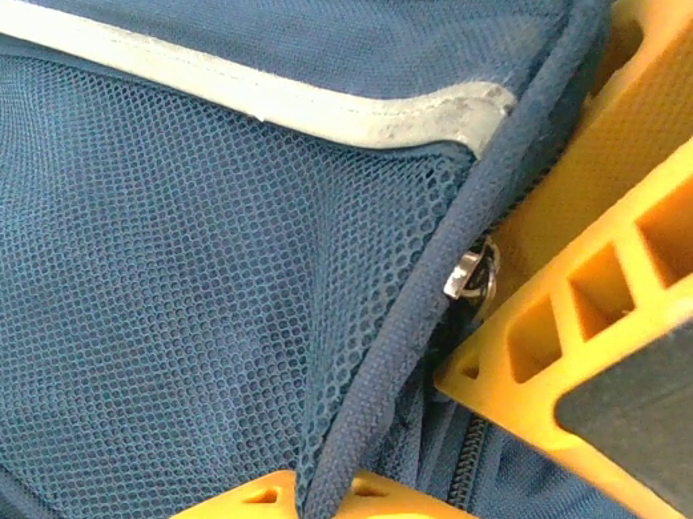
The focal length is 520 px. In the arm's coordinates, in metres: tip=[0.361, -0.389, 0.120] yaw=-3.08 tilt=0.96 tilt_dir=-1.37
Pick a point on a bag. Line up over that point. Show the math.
Bag: pixel (188, 212)
Spot straight below the gripper: (312, 491)
Gap right in the image ≈ -0.026 m
Gap up in the image ≈ 0.056 m
Image right, in the arm's axes = (cos(yaw), sin(yaw)) = (cos(-3.08), sin(-3.08)) = (-0.998, -0.062)
Image up, in the arm's axes = (-sin(yaw), cos(yaw)) = (0.062, -0.998)
Move = gap right * image right + gap up * image up = -0.026 * (-0.998, -0.062) + 0.056 * (0.062, -0.998) = (0.029, -0.054) m
Target = tip + move = (0.361, -0.389) + (0.029, -0.054) = (0.390, -0.443) m
Distance to move = sqrt(0.029^2 + (-0.054)^2) = 0.061 m
Lined up before moving (within 0.02 m)? 0.061 >= 0.02, so no
